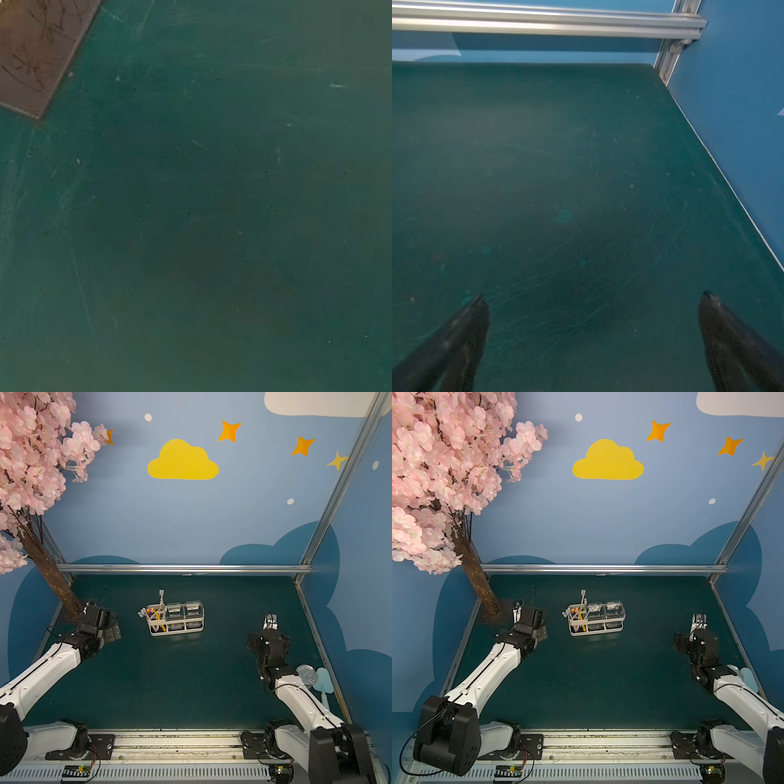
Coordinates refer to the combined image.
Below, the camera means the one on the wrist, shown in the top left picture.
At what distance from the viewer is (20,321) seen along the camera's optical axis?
0.769 ft

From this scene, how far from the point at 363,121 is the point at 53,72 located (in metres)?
0.155

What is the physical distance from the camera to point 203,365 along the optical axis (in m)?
0.229

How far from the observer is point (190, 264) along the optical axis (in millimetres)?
242

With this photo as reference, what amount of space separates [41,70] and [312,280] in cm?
16.4

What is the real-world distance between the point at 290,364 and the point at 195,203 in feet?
0.253

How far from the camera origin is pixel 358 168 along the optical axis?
0.255 meters

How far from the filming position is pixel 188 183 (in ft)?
0.831

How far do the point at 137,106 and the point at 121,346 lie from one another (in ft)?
0.352

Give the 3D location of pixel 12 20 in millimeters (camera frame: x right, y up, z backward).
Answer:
(-99, 87, -279)

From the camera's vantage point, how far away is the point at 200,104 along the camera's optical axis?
26.5 cm

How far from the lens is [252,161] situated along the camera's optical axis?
0.256 m

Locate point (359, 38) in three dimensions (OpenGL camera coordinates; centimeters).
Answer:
(8.1, 7.4, -27.6)

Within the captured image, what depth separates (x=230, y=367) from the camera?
229 millimetres
